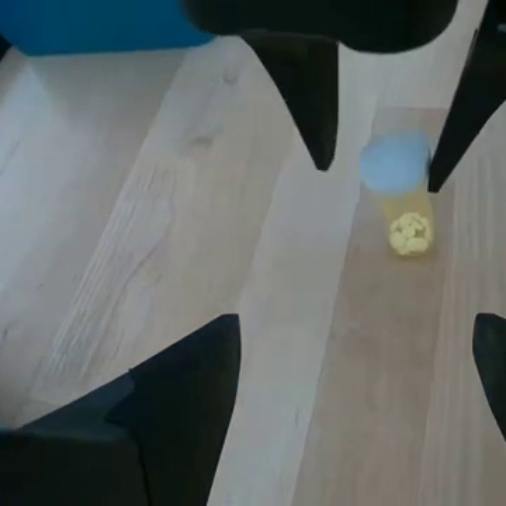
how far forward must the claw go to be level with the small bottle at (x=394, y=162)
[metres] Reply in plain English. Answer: To be level with the small bottle at (x=394, y=162), the gripper must still advance 0.072 m.
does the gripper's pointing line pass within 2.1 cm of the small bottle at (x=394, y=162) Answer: no
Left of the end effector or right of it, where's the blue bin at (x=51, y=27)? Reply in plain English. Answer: Relative to the gripper, the blue bin at (x=51, y=27) is on the left.
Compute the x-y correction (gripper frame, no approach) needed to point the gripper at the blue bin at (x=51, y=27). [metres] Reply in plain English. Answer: Aligning the claw with the blue bin at (x=51, y=27) in the tool frame takes 0.195 m to the left and 0.098 m up.
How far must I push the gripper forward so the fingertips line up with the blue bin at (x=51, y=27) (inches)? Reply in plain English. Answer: The axial distance from the jaws to the blue bin at (x=51, y=27) is 9.7 in.
